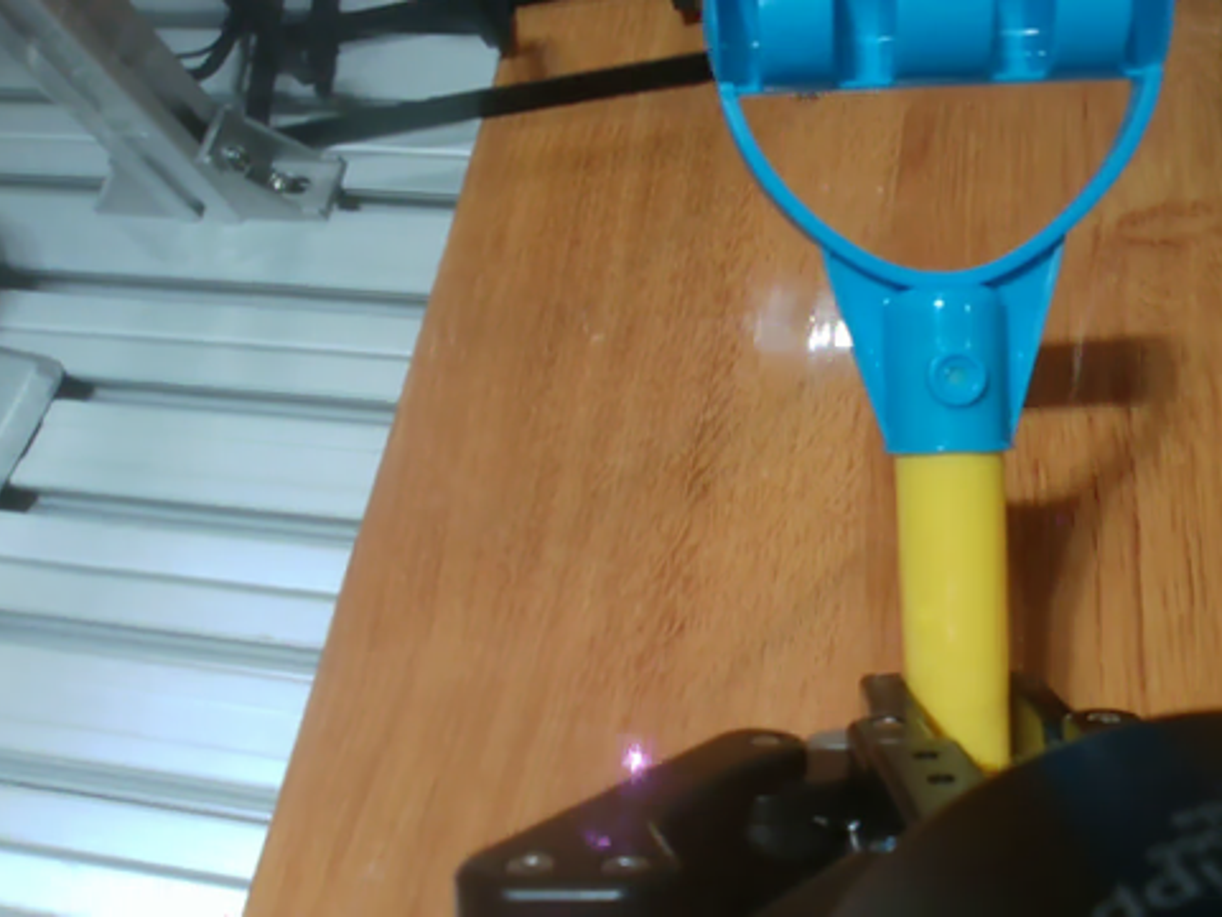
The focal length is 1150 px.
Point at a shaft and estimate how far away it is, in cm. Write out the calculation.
Position in the image: (950, 574)
Endpoints: (903, 615), (1009, 610)
Size in the image = sqrt((1009 - 903)^2 + (615 - 610)^2) = 106 px
Physical size: about 1.6 cm
Depth = focal length * physical size / size in the image = 1150 * 1.6 / 106 = 17.4 cm
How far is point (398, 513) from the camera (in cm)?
38.5
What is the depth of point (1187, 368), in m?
0.371
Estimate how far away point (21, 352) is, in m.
0.429
